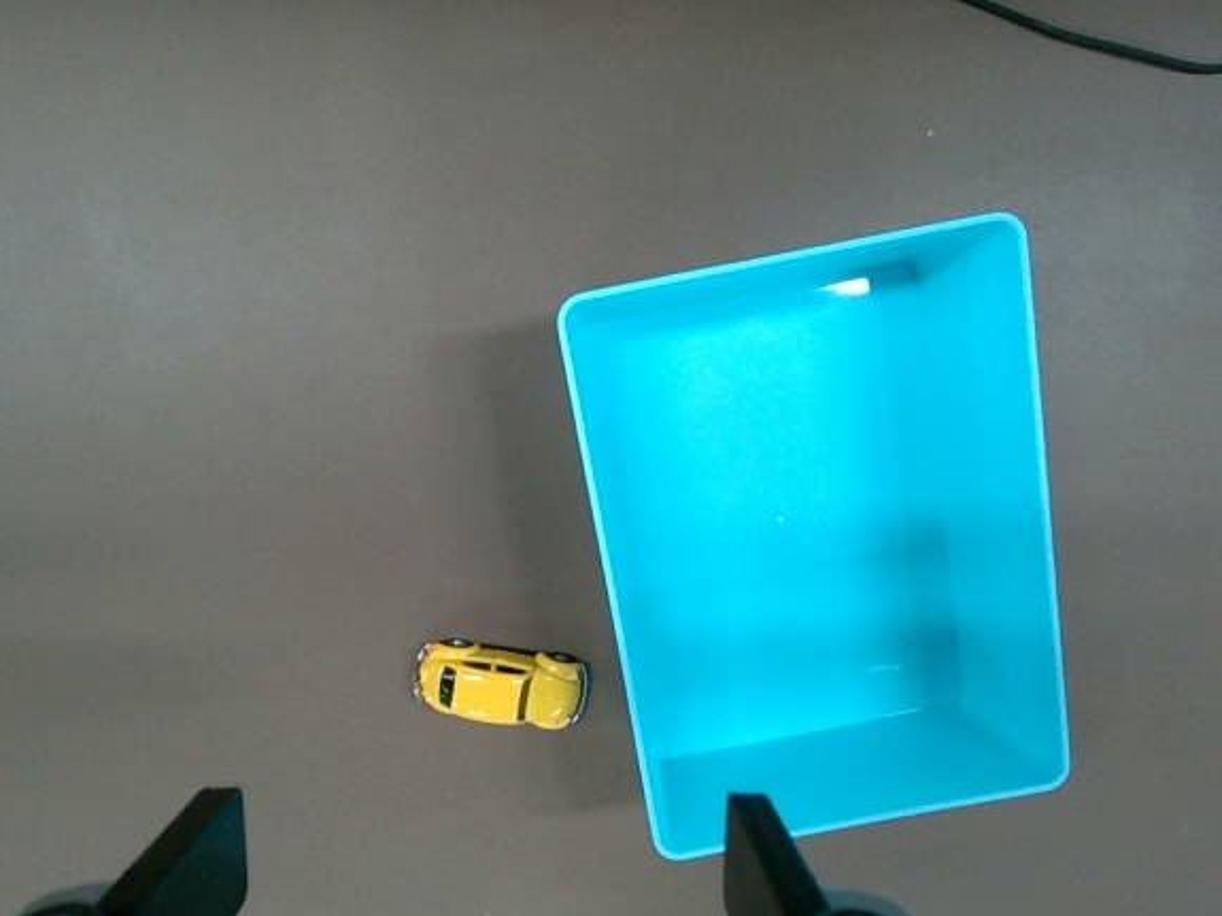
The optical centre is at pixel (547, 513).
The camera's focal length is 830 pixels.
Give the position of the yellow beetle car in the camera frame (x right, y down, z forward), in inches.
(-1.7, 4.1, 20.3)

